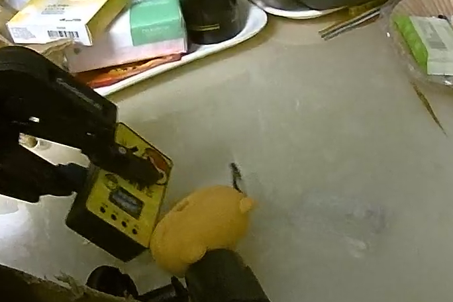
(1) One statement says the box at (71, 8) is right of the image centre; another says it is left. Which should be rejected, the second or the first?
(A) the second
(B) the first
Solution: B
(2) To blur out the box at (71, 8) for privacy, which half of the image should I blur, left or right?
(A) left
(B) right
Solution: A
